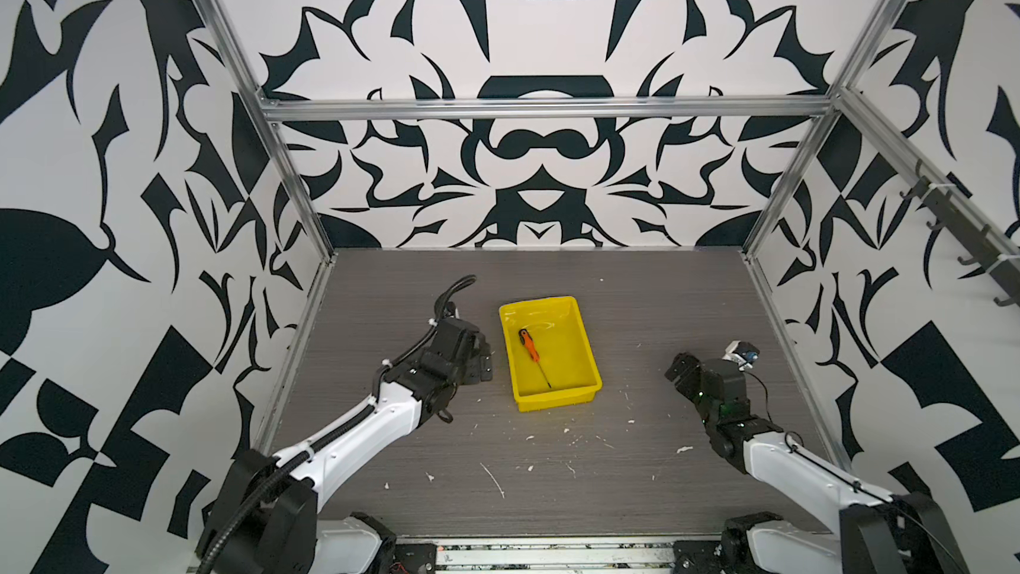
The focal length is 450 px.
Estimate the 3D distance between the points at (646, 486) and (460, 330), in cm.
48.2
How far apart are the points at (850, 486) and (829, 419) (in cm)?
58.1
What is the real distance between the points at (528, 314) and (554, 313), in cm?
6.4
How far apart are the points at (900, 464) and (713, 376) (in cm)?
41.7
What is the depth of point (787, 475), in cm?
55.4
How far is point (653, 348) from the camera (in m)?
1.042
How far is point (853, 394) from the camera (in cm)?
90.3
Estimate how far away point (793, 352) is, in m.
1.087
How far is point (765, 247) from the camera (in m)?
1.233
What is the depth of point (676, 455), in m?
0.881
